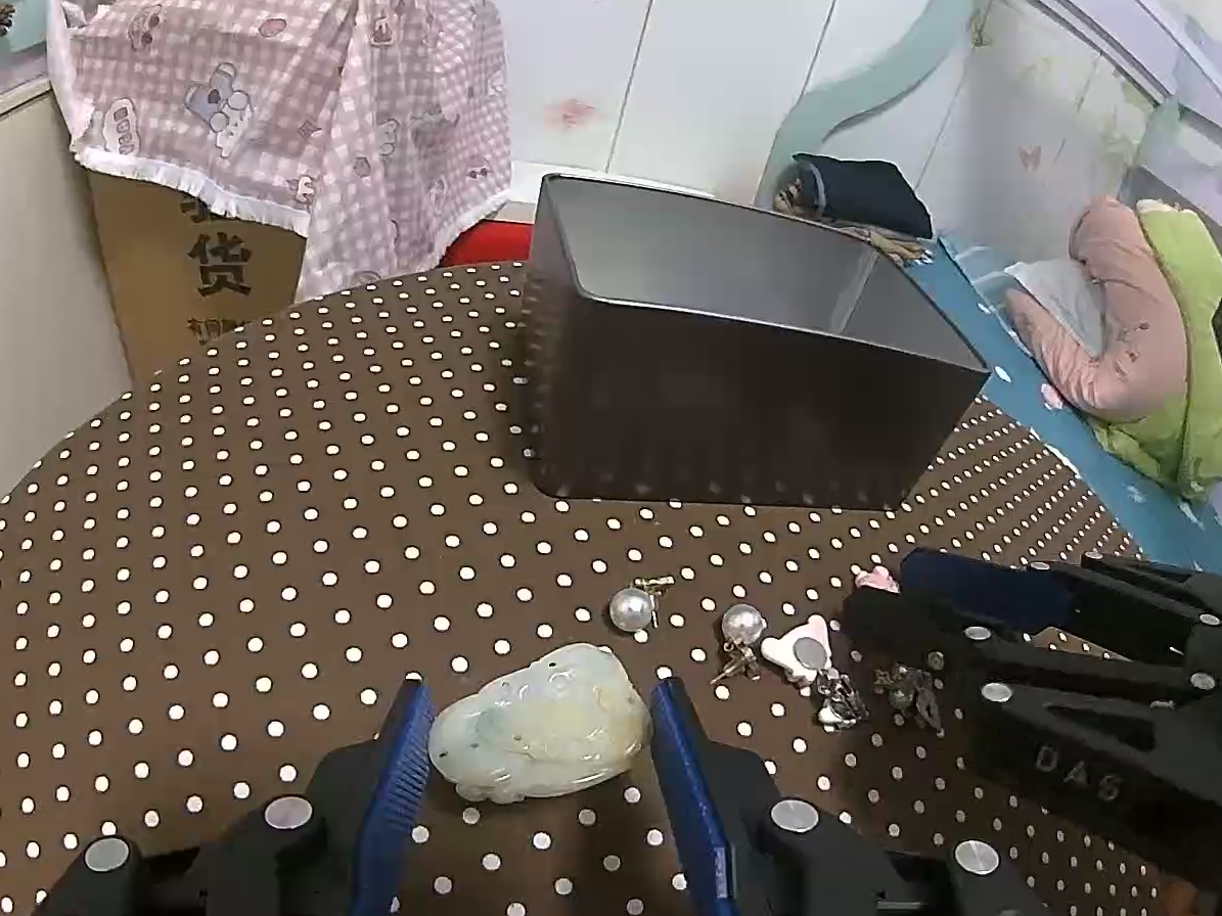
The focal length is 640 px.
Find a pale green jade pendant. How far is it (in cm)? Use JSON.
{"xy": [545, 737], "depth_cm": 11.7}
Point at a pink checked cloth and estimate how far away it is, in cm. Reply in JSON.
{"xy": [279, 119], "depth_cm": 55.2}
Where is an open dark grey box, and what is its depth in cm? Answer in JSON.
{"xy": [750, 405], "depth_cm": 16.8}
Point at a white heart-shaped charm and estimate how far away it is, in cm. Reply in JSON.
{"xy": [798, 652], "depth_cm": 16.0}
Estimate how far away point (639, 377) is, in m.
0.158
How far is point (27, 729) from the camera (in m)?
0.115
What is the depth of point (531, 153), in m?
1.295
